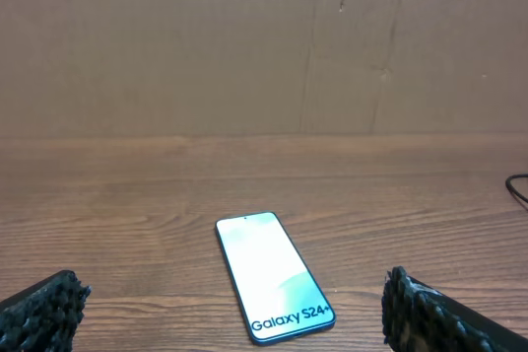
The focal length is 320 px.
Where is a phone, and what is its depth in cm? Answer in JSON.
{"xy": [288, 312], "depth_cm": 27.1}
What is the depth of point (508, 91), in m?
0.615
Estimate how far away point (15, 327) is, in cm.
6.9
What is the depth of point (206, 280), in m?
0.310
